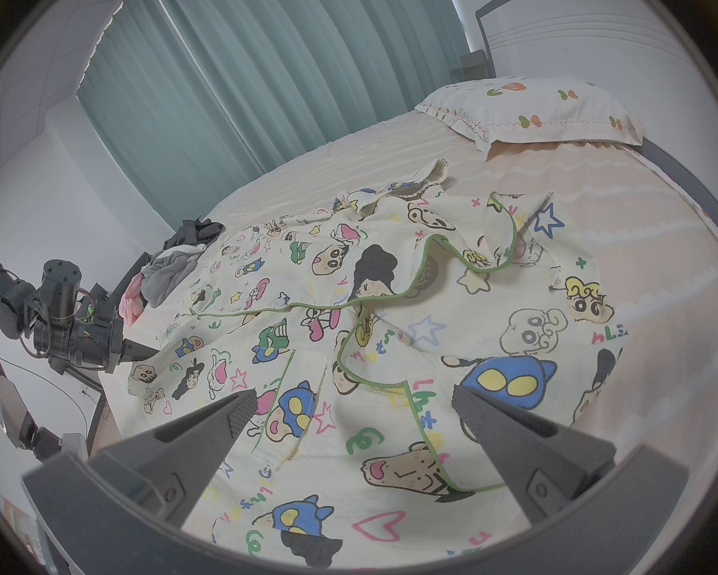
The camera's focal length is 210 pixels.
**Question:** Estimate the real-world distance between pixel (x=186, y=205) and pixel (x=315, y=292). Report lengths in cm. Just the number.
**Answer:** 250.7

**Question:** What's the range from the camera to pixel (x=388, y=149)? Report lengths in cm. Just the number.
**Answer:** 46.8

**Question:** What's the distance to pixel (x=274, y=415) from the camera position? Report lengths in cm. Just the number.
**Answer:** 13.6

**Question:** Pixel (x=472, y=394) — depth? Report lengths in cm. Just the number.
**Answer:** 7.3

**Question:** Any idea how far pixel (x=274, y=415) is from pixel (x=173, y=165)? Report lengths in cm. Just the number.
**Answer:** 241.9

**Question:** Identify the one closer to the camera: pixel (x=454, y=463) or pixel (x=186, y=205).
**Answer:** pixel (x=454, y=463)

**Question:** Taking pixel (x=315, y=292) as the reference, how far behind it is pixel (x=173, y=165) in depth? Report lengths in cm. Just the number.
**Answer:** 114.0

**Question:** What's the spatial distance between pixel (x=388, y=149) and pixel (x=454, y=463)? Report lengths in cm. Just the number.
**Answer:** 58.4

